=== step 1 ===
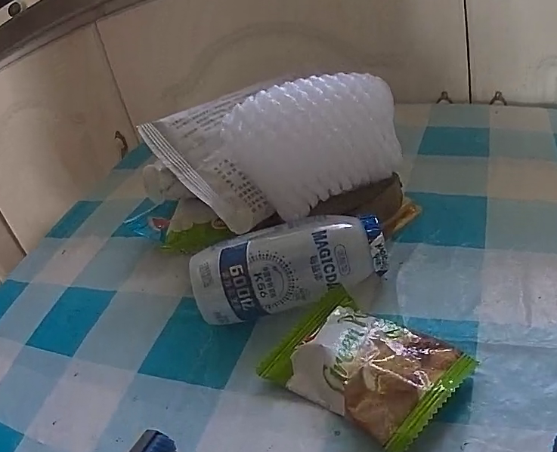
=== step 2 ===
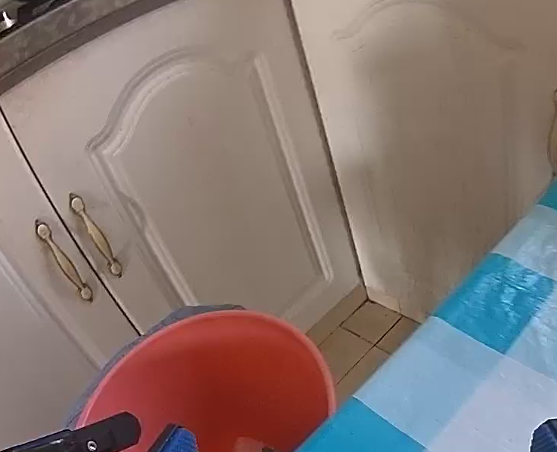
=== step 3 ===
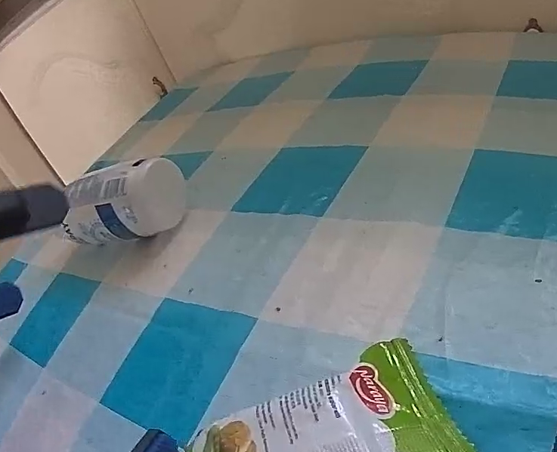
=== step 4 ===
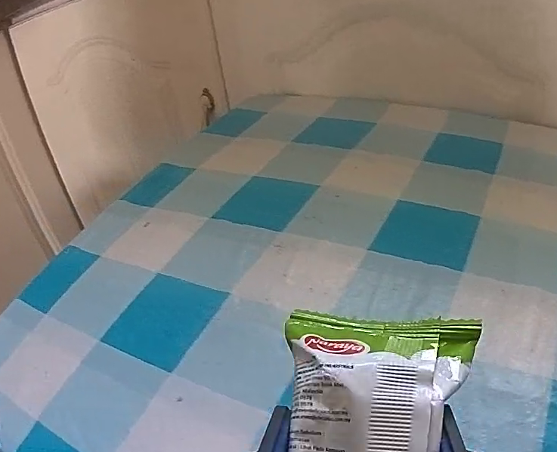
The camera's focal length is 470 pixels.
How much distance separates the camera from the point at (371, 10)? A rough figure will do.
392 mm
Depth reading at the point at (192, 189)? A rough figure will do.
352 mm
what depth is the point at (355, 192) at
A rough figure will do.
312 mm
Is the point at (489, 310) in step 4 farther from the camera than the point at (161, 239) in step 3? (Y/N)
N
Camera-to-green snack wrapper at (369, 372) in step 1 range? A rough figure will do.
170 mm
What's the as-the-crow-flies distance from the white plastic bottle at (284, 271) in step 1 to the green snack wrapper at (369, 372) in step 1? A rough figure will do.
66 mm
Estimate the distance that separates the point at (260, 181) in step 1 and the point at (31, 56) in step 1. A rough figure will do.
510 mm
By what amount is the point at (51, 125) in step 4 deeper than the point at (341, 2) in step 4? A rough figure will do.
320 mm
